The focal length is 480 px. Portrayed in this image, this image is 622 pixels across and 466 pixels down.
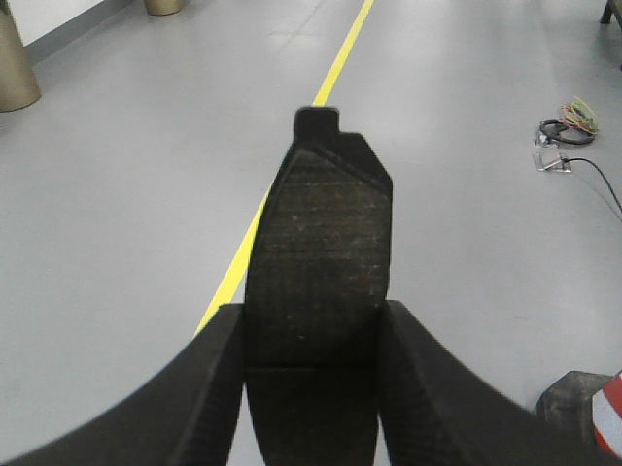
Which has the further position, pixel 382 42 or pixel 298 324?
pixel 382 42

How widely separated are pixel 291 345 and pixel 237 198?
65.05 inches

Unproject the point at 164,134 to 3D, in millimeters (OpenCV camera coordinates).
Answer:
(-633, -367, 2112)

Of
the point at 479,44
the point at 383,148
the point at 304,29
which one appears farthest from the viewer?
the point at 304,29

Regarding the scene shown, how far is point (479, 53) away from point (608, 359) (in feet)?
6.02

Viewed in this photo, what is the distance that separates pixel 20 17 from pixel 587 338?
304.7cm

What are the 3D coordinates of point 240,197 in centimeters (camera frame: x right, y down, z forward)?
(-25.0, -7.4, 174.7)

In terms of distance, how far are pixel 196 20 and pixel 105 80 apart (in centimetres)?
91.7

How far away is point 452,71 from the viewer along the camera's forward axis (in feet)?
7.97

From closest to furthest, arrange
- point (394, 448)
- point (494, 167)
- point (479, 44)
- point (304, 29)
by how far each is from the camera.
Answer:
point (394, 448), point (494, 167), point (479, 44), point (304, 29)

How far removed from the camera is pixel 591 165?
1.79 metres

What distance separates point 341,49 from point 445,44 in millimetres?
574

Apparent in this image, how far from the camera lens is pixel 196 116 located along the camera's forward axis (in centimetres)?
222.3

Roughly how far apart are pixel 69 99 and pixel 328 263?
105.74 inches

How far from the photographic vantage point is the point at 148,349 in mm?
1284

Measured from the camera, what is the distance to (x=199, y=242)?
1.58 m

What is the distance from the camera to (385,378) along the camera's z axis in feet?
0.35

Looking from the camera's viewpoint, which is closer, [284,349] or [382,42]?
[284,349]

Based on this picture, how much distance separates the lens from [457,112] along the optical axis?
212.9cm

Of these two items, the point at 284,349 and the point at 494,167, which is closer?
the point at 284,349

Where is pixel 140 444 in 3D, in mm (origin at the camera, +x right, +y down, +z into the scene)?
(-23, 31, 66)

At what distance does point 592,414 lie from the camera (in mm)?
1016

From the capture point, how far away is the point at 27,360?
1279 millimetres
